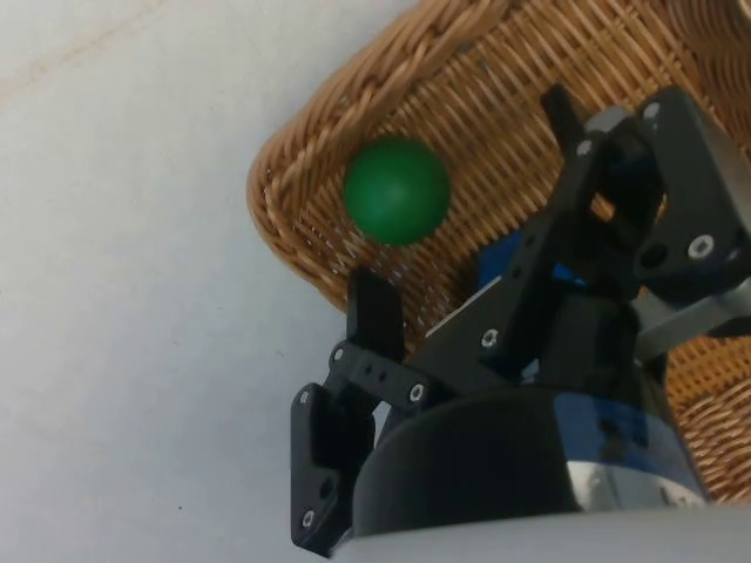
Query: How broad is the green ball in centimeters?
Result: about 4.3cm
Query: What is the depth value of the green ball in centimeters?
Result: about 27.8cm
